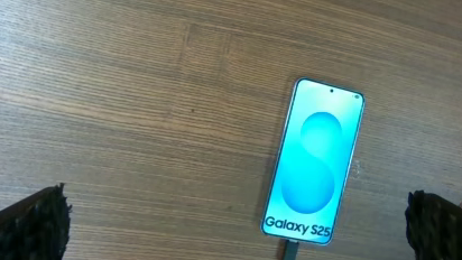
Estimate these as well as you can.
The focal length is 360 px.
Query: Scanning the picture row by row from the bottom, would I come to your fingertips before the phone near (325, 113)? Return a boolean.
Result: true
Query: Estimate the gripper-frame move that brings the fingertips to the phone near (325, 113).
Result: 75 millimeters right, 102 millimeters down, 218 millimeters forward
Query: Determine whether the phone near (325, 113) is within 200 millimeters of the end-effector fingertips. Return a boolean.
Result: false
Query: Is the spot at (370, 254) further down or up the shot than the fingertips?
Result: down
